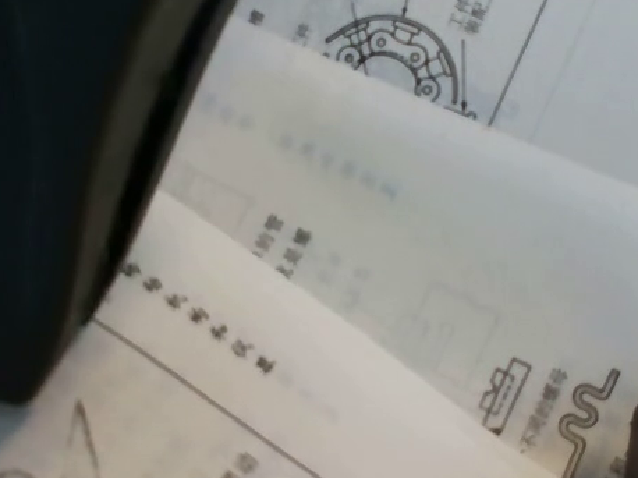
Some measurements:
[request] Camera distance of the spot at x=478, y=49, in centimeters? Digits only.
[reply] 14.4
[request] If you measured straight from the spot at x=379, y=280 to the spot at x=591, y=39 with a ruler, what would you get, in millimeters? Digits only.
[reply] 56
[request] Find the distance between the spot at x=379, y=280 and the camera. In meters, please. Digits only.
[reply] 0.136
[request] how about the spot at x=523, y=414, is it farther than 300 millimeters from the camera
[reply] no
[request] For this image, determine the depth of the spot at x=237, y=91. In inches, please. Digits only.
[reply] 5.8
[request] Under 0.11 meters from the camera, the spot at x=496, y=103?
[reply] no
